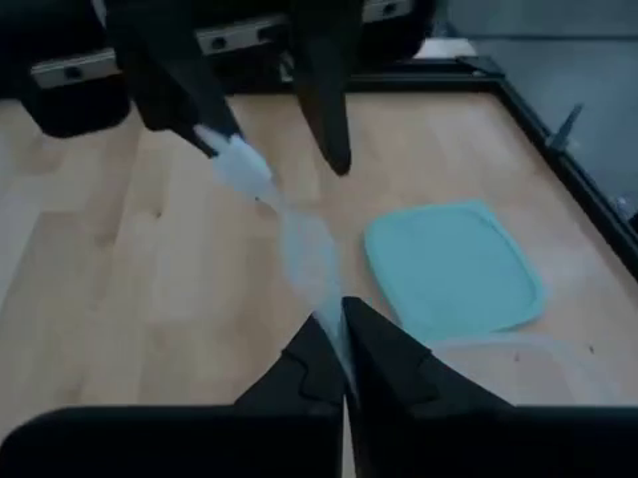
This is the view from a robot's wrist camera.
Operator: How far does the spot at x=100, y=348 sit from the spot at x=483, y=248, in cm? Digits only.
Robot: 37.3
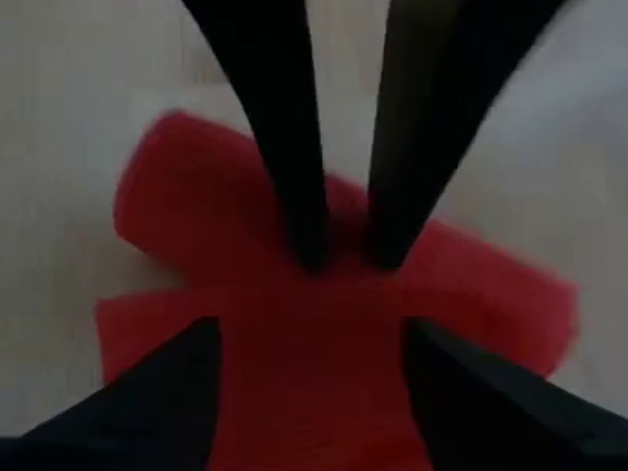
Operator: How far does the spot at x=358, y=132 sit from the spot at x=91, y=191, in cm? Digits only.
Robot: 9.2
